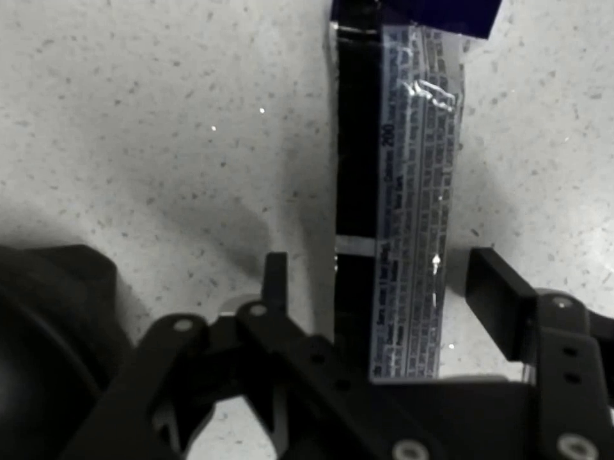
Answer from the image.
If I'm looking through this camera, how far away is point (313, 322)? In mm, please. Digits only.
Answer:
180
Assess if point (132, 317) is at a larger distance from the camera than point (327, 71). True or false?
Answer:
true
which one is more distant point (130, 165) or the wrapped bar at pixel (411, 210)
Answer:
point (130, 165)
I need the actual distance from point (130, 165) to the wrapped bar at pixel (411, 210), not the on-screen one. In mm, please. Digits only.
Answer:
101
